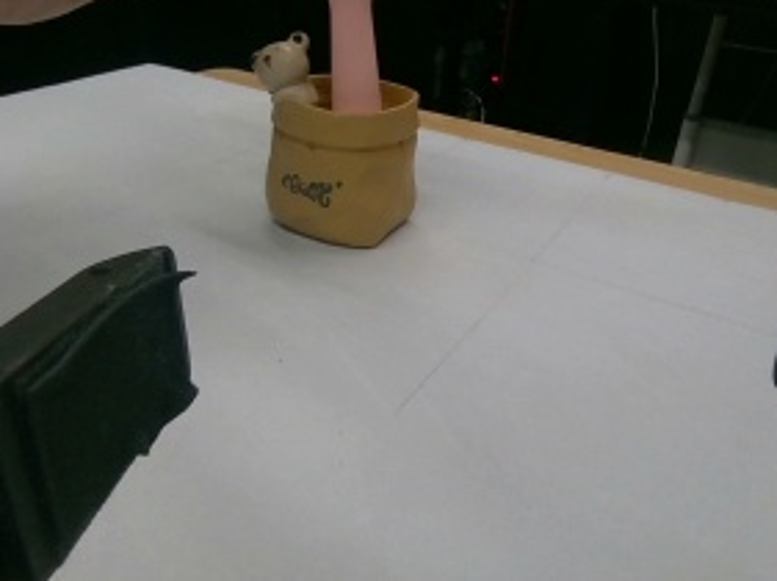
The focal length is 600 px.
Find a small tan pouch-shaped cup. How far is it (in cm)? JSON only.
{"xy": [338, 178], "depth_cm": 30.5}
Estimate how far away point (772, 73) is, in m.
1.479
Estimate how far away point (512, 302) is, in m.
0.287
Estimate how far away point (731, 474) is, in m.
0.203
